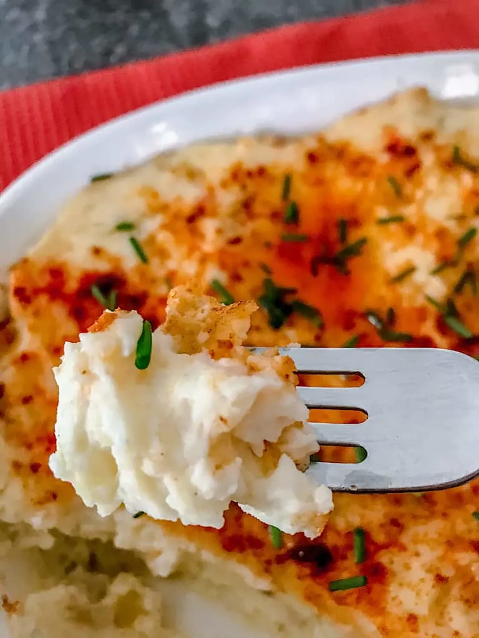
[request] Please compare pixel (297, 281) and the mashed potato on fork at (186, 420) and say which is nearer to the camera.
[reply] the mashed potato on fork at (186, 420)
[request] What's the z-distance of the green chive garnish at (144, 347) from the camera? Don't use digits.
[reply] nineteen centimetres
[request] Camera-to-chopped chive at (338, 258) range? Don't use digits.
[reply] twenty-four centimetres
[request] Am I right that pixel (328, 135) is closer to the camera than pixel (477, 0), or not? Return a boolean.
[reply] true
